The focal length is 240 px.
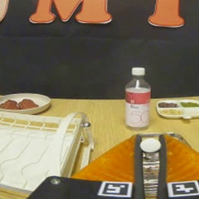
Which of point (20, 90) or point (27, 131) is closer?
point (27, 131)

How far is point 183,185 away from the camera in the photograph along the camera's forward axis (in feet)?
0.27

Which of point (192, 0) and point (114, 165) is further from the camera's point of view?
point (192, 0)

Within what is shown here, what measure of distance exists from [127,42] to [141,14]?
10.6 centimetres

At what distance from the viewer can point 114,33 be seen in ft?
2.46

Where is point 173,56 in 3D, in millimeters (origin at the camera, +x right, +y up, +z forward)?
(242, 141, 752)

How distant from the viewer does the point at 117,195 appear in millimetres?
81

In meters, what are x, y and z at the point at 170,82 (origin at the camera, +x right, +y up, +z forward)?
(0.234, 0.056, 0.768)

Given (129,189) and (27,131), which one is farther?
(27,131)

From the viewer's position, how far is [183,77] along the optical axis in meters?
0.76

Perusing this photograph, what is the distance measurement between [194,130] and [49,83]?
0.50 m

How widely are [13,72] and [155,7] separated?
538mm

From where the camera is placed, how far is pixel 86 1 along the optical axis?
2.421 ft

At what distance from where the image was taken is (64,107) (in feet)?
2.25

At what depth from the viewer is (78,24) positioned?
75.4 cm

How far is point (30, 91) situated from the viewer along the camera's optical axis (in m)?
0.81

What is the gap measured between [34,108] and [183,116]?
0.38 meters
